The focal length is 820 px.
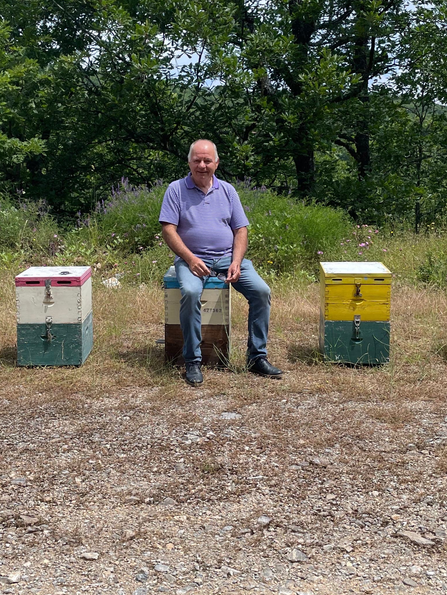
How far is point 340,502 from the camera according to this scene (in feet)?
12.9

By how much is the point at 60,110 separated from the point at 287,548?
1167 cm

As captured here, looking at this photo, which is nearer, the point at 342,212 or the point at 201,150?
the point at 201,150

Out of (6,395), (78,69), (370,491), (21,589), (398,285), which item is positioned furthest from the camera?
(78,69)

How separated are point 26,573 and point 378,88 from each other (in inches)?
488

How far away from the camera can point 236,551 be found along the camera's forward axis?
11.5 feet

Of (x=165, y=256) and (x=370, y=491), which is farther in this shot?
(x=165, y=256)

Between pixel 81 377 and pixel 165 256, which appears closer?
pixel 81 377

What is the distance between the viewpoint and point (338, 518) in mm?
3786

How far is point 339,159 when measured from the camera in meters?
17.5

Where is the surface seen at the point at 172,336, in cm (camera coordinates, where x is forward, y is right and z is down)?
(608, -38, 28)

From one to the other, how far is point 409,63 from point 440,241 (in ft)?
17.0

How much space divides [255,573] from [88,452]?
1.50 metres

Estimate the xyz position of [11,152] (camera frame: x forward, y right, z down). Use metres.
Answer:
(13.68, -3.55, -2.44)

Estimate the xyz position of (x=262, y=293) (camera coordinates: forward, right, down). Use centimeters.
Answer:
(593, 28, -3)

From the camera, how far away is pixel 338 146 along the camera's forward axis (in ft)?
57.0

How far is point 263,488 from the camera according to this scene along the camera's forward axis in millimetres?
4080

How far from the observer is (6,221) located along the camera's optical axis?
1000cm

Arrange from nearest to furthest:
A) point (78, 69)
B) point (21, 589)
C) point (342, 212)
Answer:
1. point (21, 589)
2. point (342, 212)
3. point (78, 69)

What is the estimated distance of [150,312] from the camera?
7.66 m

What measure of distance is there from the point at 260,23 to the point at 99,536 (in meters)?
11.2

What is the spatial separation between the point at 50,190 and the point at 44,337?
9.17 meters

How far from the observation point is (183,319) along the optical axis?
19.1ft
